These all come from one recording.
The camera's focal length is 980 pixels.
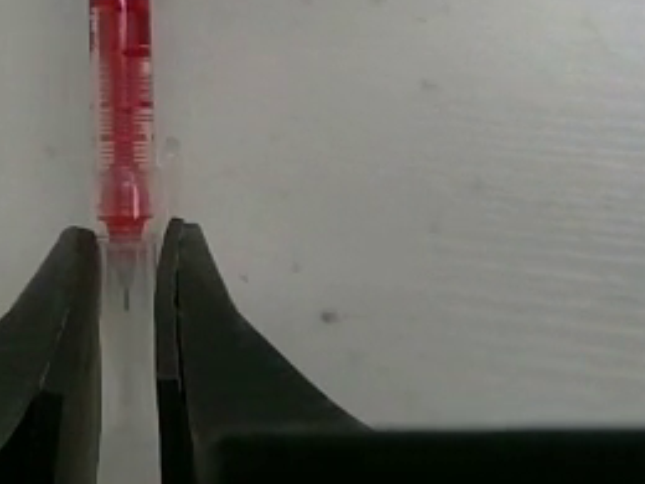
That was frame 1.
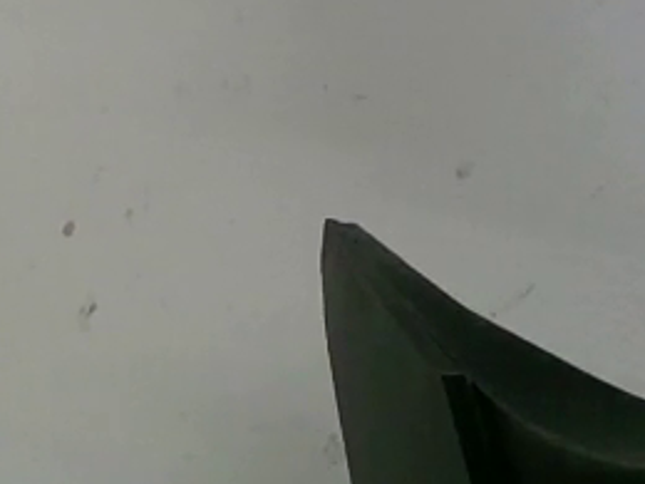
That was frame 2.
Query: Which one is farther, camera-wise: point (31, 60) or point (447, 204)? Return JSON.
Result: {"result": "point (31, 60)"}
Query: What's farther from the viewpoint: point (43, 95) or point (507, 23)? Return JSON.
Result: {"result": "point (43, 95)"}
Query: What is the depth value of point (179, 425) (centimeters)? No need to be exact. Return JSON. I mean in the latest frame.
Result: {"result_cm": 30}
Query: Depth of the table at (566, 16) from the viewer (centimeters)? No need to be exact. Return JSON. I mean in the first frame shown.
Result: {"result_cm": 18}
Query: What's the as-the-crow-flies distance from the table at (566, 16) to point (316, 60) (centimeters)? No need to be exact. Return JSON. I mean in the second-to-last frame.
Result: {"result_cm": 5}
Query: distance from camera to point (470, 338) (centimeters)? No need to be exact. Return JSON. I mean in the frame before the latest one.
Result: {"result_cm": 19}
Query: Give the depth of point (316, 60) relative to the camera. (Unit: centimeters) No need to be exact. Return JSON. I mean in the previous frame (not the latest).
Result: {"result_cm": 19}
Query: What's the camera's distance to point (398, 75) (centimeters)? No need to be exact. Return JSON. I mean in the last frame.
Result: {"result_cm": 26}
